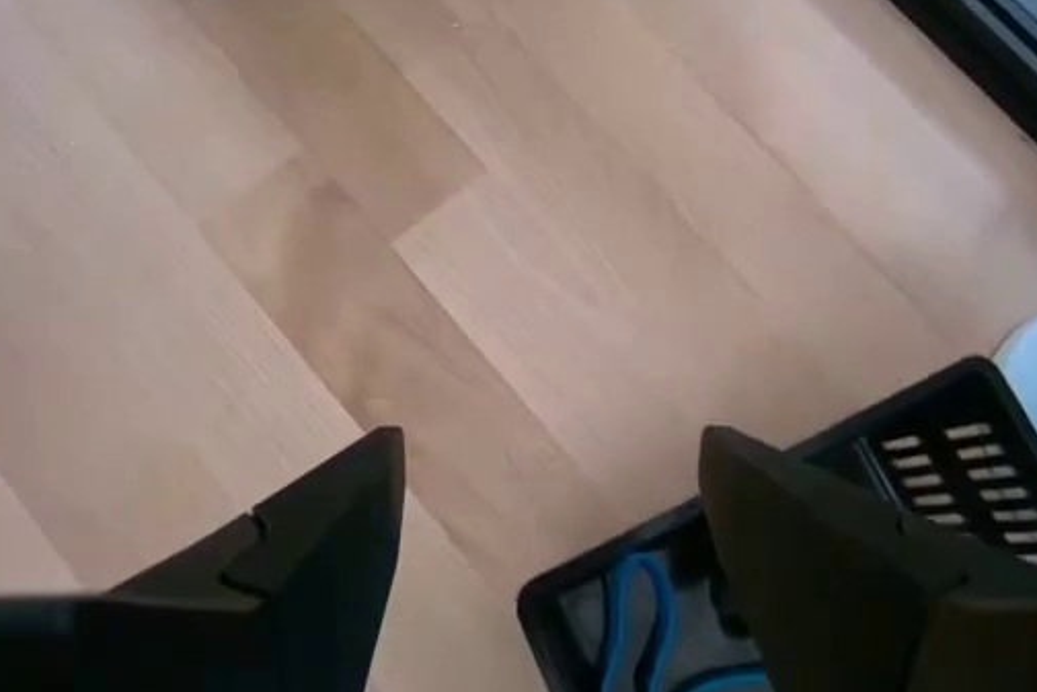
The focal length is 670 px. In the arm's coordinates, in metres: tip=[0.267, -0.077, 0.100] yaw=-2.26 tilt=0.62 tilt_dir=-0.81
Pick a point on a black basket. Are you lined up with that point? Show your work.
Black basket: at (941, 448)
Spot straight below the gripper: (499, 488)
Gap right in the image ≈ 0.139 m
Gap up in the image ≈ 0.012 m
Image right, in the arm's axes = (cos(yaw), sin(yaw)) = (cos(-2.26), sin(-2.26)) = (-0.636, -0.772)
Image up, in the arm's axes = (-sin(yaw), cos(yaw)) = (0.772, -0.636)
Move = gap right × image right + gap up × image up = 0.139 × (-0.636, -0.772) + 0.012 × (0.772, -0.636) = (-0.079, -0.115) m
Goal = tip + move = (0.267, -0.077) + (-0.079, -0.115) = (0.188, -0.192) m
Distance to move = √((-0.079)² + (-0.115)²) = 0.140 m
Lined up (within 0.02 m)? 0.140 ≥ 0.02, so no
